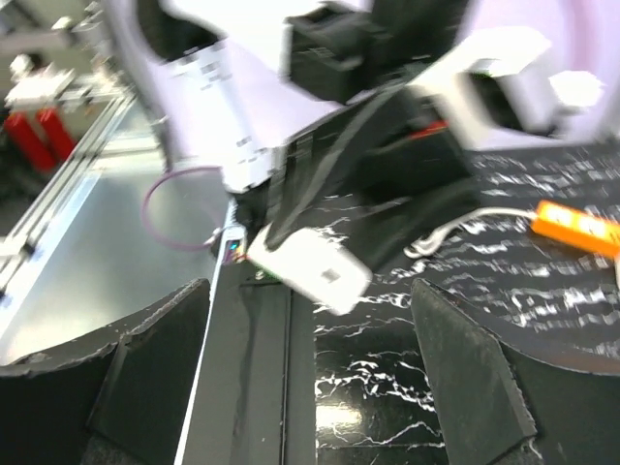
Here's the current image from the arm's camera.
farther from viewpoint point (x=543, y=290) vs point (x=178, y=240)	Point (x=178, y=240)
nearer to lens (point (x=451, y=304) / point (x=536, y=265))	Point (x=451, y=304)
nearer of point (x=99, y=198) and point (x=387, y=149)	Point (x=387, y=149)
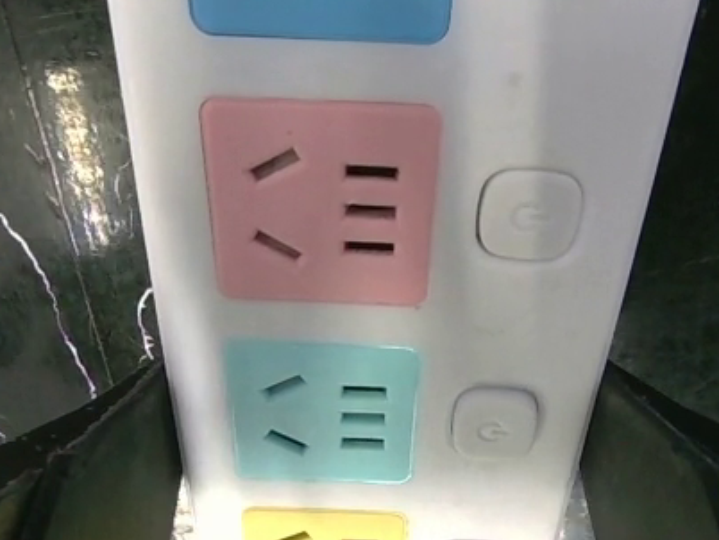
farther from viewpoint point (x=222, y=451) vs point (x=18, y=462)	Point (x=222, y=451)
